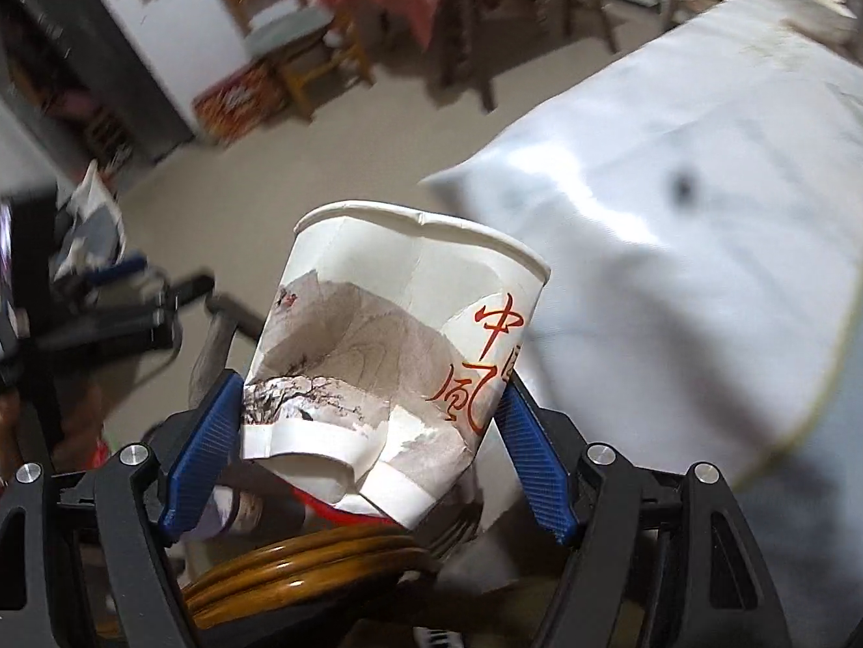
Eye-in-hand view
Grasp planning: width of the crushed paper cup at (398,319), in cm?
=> I'd estimate 6cm.
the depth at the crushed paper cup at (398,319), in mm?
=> The camera is 100mm from the crushed paper cup at (398,319).
